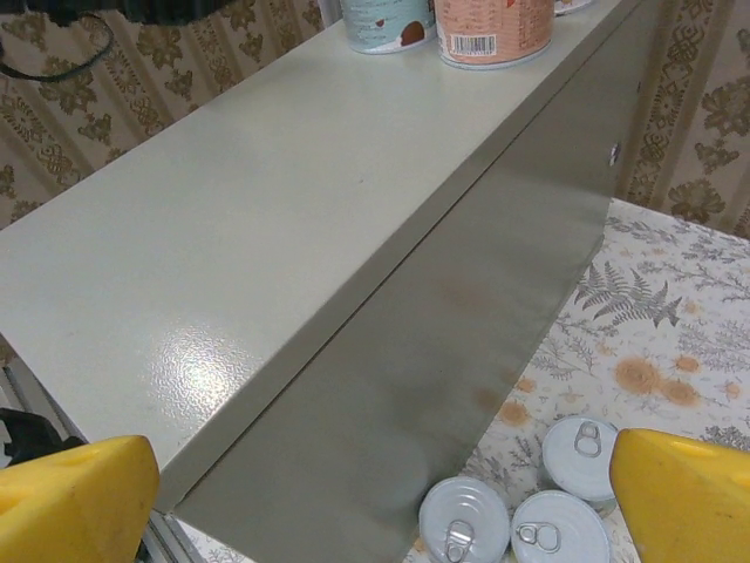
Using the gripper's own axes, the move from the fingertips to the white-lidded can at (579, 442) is 18.0 cm to the right, 23.0 cm down and 23.6 cm forward.
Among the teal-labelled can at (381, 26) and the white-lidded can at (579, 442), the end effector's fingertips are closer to the teal-labelled can.
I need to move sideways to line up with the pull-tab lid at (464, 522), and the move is 7.2 cm to the right.
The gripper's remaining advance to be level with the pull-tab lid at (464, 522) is 18.8 cm.
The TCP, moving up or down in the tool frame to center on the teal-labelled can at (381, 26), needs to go 9.9 cm up.
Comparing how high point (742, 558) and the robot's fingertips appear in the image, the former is lower.
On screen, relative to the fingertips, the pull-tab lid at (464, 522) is lower.
